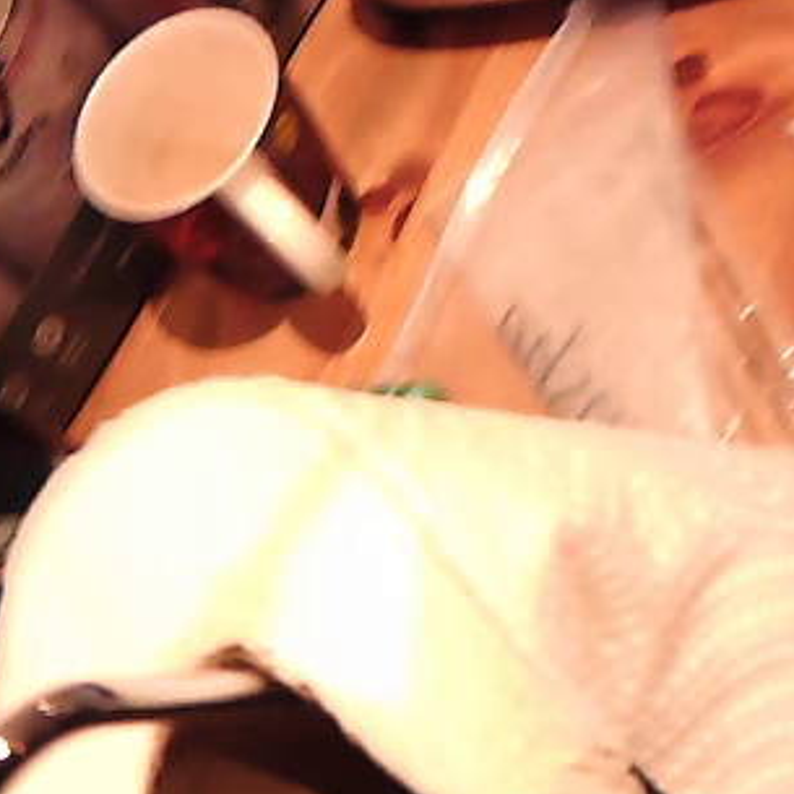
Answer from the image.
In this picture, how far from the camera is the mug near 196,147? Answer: 41.3 cm
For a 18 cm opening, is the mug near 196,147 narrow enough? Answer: yes
